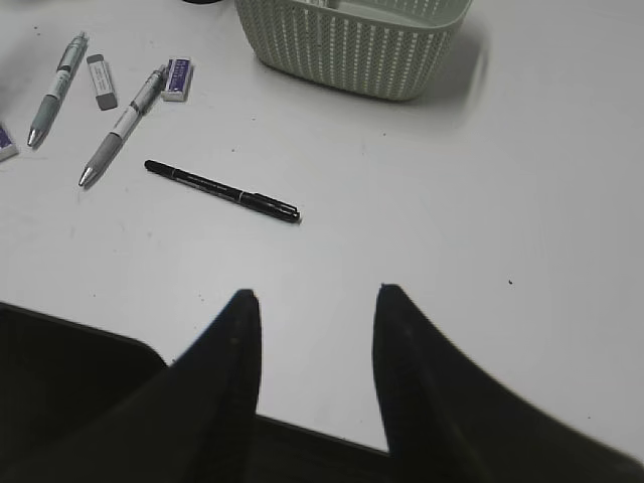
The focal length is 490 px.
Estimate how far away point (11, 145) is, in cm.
40.8
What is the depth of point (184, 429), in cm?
6.5
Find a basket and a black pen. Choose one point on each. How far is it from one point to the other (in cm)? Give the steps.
Basket: at (383, 49), depth ≈ 39.0 cm
Black pen: at (256, 201), depth ≈ 38.1 cm
Gap across the image ≈ 15.6 cm
Depth gap = 39.0 − 38.1 = 0.9 cm
Distance = √(gap across the image² + depth gap²) = √(15.6² + 0.9²) = 15.6 cm
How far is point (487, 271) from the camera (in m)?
0.358
